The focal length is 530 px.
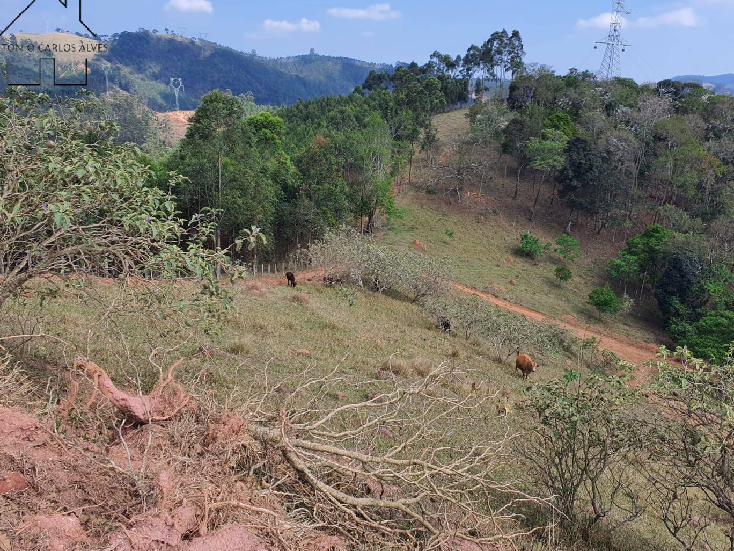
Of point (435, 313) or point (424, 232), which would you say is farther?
point (424, 232)

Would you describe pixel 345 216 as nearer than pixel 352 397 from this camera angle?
No

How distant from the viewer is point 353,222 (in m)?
34.9

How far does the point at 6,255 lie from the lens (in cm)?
586

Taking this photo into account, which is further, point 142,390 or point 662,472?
point 662,472

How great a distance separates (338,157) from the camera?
3621cm

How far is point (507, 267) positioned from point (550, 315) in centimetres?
688

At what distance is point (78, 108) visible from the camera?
20.1 feet

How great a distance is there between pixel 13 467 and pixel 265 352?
25.3 feet

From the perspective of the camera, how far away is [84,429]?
4.36 m

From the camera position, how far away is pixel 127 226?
5339mm

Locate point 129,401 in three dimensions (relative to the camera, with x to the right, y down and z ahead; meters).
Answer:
(-1.94, 1.03, 4.31)

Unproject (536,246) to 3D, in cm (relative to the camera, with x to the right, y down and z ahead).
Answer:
(1162, -199, 3650)

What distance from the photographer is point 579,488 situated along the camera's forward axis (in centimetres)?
826

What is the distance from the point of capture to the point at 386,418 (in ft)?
17.5

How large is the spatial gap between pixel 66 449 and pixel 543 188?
45799mm

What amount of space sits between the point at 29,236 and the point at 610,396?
684 centimetres

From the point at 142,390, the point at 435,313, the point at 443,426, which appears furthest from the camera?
the point at 435,313

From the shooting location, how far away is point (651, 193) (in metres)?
43.4

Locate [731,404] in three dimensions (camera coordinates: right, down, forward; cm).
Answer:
(356, 126, 516)

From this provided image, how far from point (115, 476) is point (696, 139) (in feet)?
157

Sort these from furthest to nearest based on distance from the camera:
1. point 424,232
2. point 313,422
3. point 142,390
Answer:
point 424,232 → point 142,390 → point 313,422

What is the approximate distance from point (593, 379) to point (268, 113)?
38.5 m
